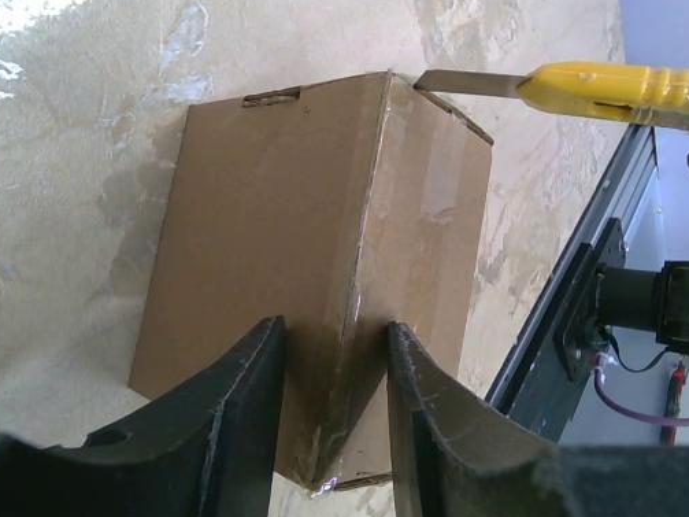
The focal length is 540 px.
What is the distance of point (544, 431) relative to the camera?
50.0 centimetres

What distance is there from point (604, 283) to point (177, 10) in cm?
49.9

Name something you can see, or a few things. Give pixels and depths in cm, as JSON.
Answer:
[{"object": "yellow knife", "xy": [643, 89], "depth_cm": 11.0}]

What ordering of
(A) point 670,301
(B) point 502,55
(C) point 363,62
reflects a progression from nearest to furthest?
(C) point 363,62, (B) point 502,55, (A) point 670,301

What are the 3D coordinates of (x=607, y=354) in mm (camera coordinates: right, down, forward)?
(302, 110, 603)

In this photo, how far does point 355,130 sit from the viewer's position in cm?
14.5

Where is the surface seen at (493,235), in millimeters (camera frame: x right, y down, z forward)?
(115, -18, 407)

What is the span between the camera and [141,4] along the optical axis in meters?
0.190

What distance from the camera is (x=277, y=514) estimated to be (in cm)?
26.6

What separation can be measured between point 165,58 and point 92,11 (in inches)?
1.11

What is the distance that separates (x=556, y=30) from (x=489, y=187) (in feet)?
0.598

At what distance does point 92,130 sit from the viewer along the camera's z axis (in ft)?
0.599

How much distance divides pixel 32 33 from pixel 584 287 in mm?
513

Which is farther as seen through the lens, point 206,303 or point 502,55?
point 502,55

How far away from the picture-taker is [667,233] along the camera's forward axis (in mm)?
803

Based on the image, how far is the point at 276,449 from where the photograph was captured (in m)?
0.128

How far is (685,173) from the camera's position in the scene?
72.9 cm

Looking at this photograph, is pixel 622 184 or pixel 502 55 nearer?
pixel 502 55
